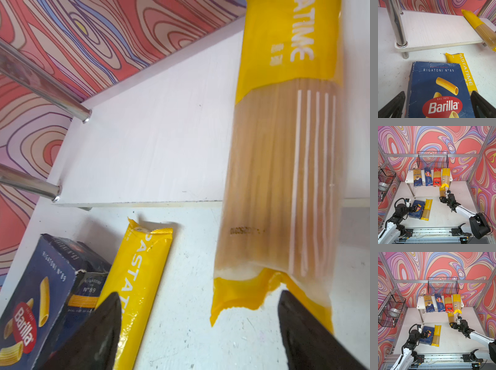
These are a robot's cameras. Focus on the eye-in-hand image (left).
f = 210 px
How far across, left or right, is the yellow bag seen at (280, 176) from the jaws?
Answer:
Right: 5.1 centimeters
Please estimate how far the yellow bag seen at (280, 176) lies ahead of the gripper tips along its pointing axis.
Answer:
4.8 centimeters
